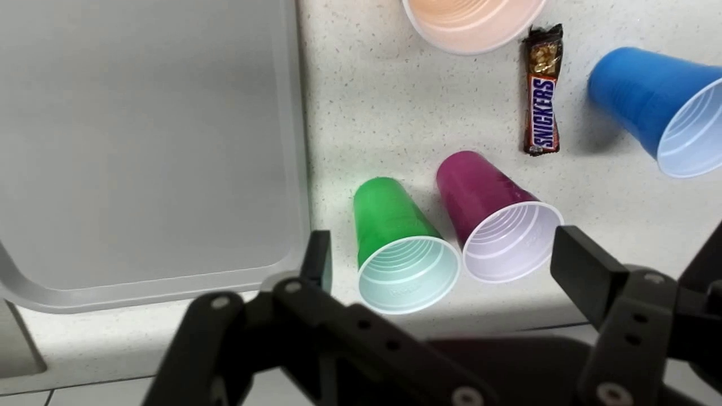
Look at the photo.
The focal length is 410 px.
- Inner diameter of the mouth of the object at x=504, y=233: 9cm
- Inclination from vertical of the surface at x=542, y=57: 74 degrees
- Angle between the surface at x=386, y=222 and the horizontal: 81 degrees
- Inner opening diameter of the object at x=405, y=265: 9cm
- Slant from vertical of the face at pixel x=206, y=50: 90 degrees
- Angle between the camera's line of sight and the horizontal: 53 degrees
